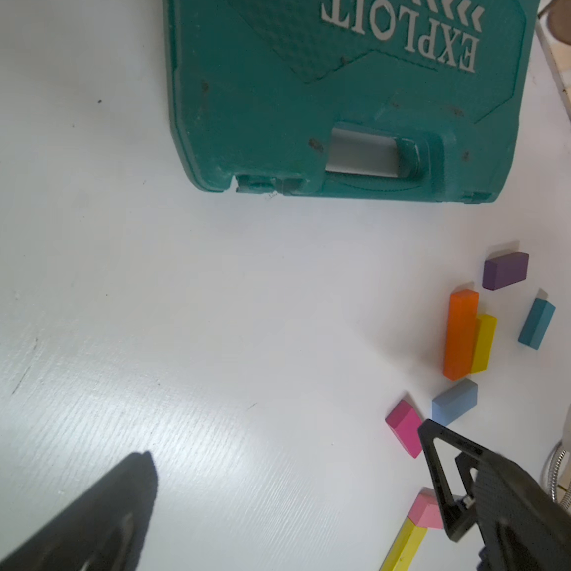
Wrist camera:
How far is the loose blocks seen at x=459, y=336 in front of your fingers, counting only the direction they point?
around 22.3cm

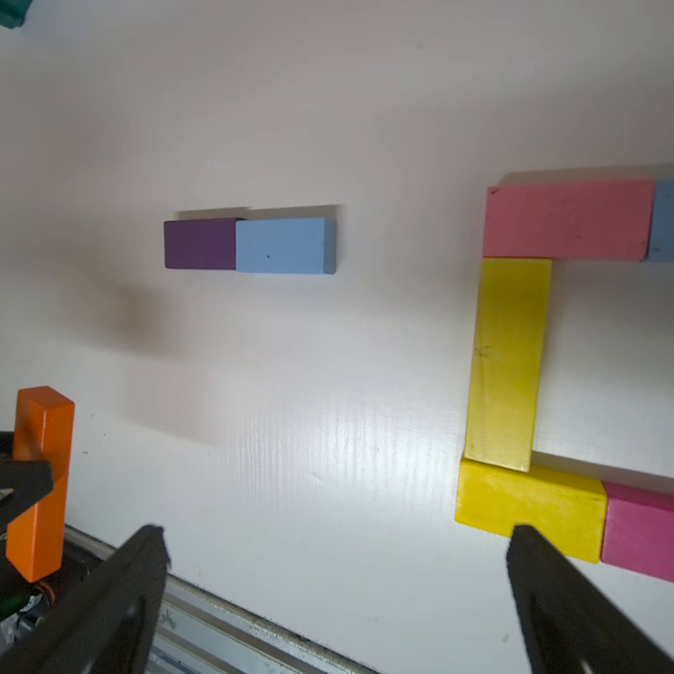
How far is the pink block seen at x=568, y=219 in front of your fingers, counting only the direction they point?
around 10.1cm

